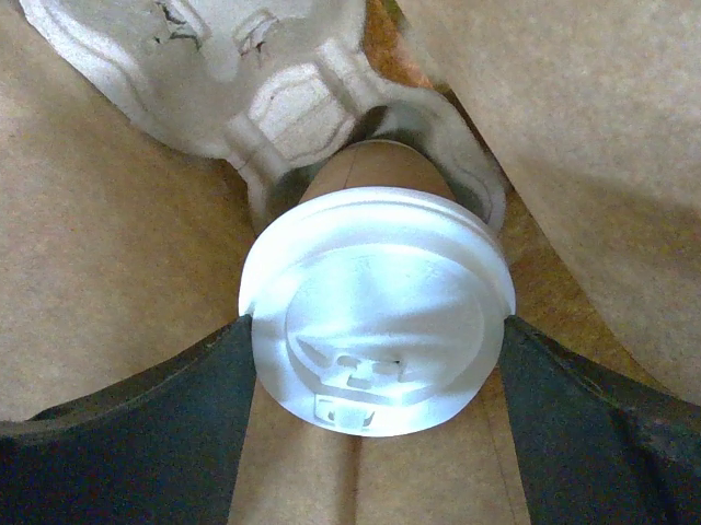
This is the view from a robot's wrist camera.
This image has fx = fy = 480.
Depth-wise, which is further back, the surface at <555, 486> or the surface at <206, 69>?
surface at <206, 69>
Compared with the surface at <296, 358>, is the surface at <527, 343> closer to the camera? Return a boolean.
true
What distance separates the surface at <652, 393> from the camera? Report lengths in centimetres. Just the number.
8.3
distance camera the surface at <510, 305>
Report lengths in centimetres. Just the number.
13.5
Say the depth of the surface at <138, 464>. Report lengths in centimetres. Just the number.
7.7
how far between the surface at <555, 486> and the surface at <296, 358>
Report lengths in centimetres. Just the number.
8.0
